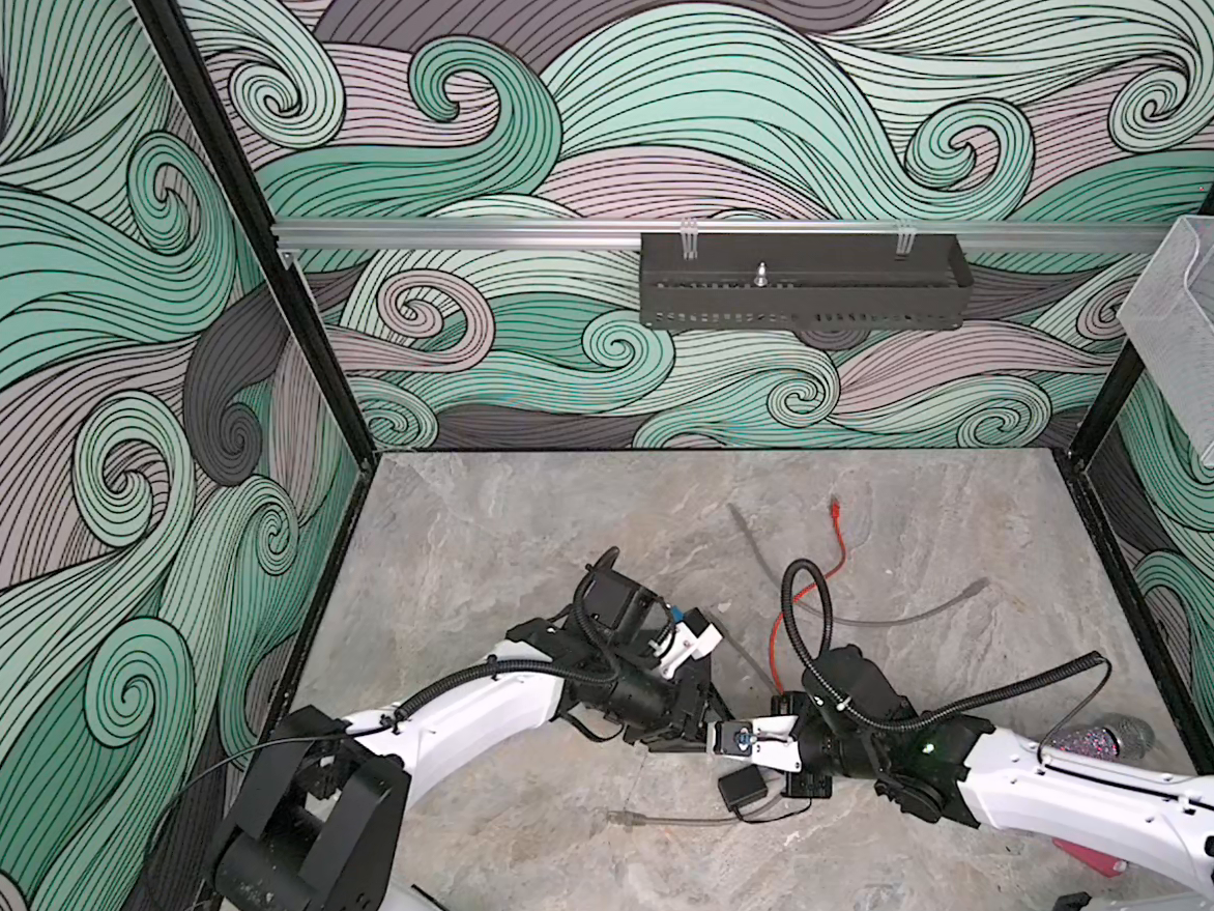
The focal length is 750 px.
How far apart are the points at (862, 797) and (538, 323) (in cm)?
78.5
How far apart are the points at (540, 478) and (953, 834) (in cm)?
77.4
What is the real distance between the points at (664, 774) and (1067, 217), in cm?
87.8
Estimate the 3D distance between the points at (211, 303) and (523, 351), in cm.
40.8
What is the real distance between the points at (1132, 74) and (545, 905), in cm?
113.3
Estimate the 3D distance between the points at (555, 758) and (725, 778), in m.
0.206
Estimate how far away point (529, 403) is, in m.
1.256
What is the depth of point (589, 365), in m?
1.173
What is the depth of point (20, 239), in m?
0.632
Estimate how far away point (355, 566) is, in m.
1.098
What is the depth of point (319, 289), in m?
1.058
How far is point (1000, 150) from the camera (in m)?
0.920
